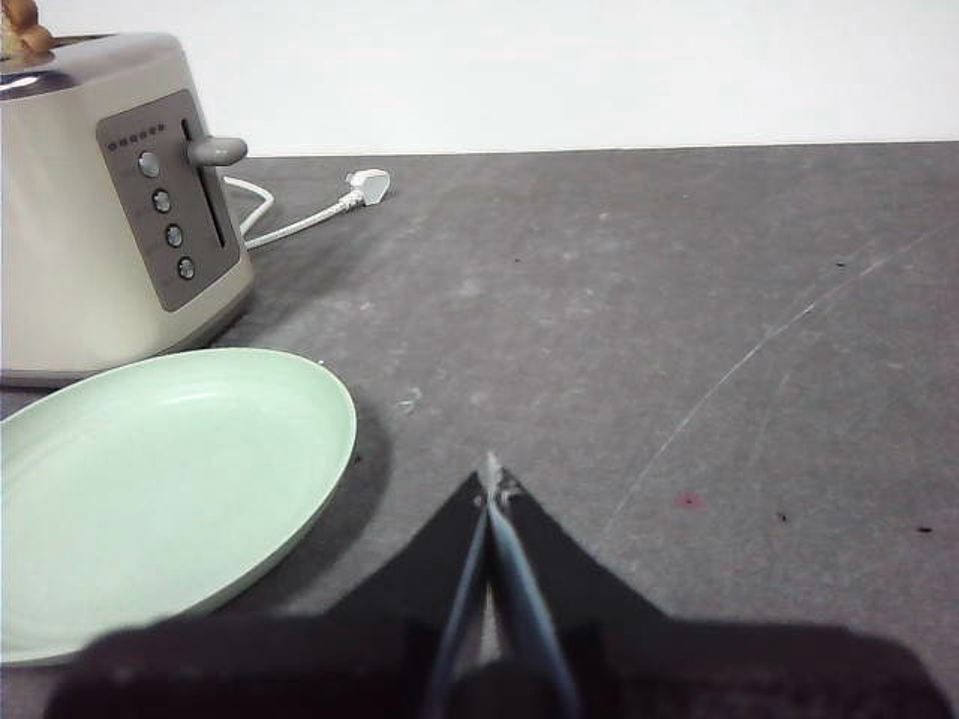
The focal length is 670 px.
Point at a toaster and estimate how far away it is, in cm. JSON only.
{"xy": [128, 268], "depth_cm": 36.9}
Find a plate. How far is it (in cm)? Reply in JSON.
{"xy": [165, 478], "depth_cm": 32.9}
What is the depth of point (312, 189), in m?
0.717
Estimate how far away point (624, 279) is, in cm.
47.3
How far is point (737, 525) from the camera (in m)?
0.277
